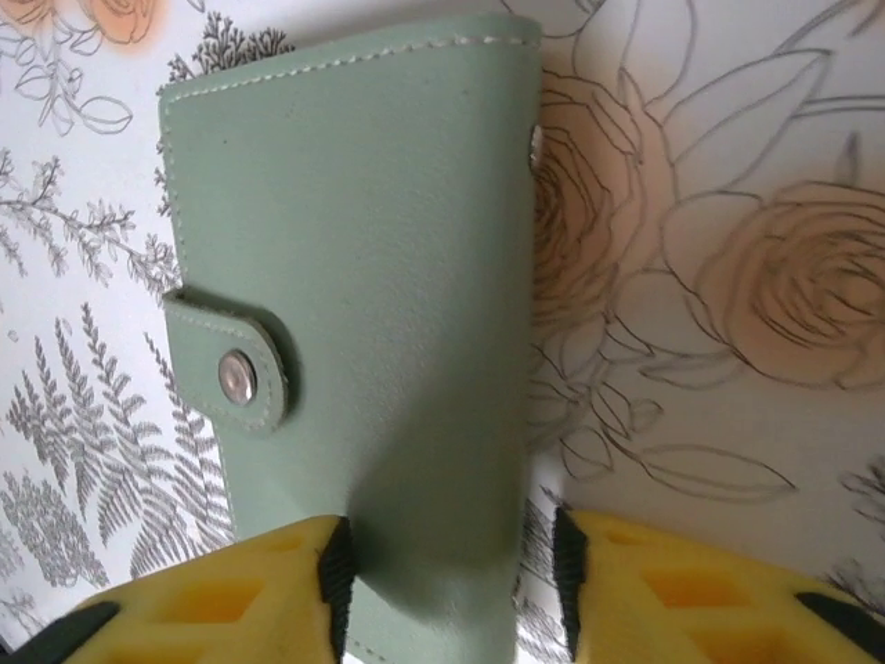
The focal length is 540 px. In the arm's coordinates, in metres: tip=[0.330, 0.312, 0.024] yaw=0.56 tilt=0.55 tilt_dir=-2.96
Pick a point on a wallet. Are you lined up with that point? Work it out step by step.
Wallet: pixel (349, 176)
Where the gripper would land: (453, 537)
Gap right in the picture ≈ -0.012 m
Gap up in the picture ≈ 0.060 m
Picture right, in the arm's axes = (cos(yaw), sin(yaw)) = (cos(0.56), sin(0.56)) = (0.847, 0.531)
Picture up, in the arm's axes = (-sin(yaw), cos(yaw)) = (-0.531, 0.847)
Move = gap right × picture right + gap up × picture up = -0.012 × (0.847, 0.531) + 0.060 × (-0.531, 0.847) = (-0.042, 0.044) m
Target = tip + move = (0.330, 0.312) + (-0.042, 0.044) = (0.288, 0.356) m
Distance to move = √((-0.042)² + 0.044²) = 0.061 m
Lined up (within 0.02 m)? 0.061 ≥ 0.02, so no
